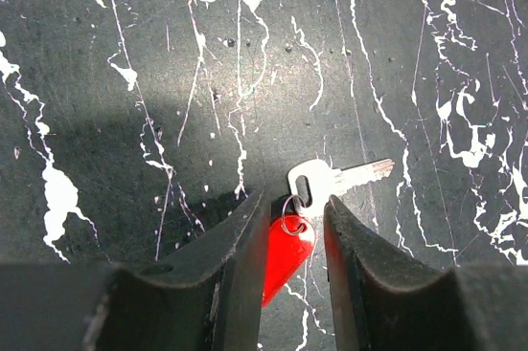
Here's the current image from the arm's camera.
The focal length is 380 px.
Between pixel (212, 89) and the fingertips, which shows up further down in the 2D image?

the fingertips

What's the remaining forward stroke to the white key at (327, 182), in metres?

0.02

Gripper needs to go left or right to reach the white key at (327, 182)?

right

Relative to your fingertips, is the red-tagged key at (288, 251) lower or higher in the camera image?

lower

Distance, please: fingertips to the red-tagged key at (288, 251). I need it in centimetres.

3

